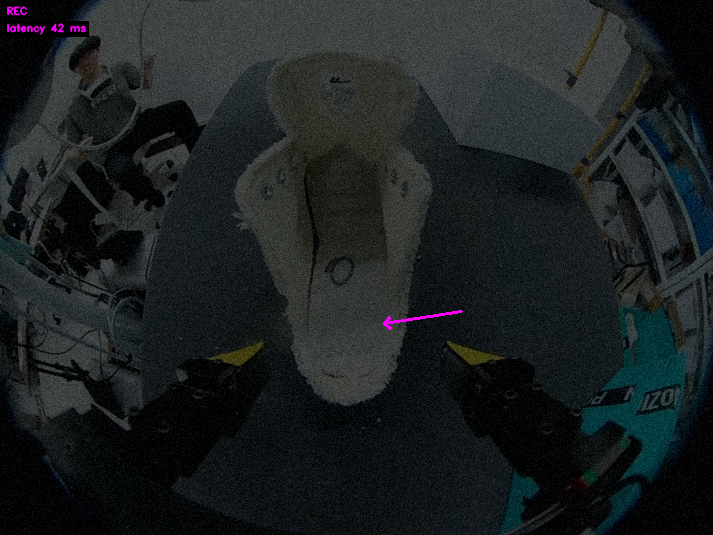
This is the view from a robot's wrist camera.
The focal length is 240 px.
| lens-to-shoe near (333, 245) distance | 8 inches |
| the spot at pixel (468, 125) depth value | 10 inches |
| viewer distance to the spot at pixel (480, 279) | 8 inches |
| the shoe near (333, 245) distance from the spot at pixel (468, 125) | 9 inches |
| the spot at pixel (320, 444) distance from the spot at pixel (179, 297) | 7 inches |
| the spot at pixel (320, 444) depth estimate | 6 inches |
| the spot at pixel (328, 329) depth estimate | 7 inches |
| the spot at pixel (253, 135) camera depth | 10 inches |
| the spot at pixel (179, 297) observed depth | 7 inches |
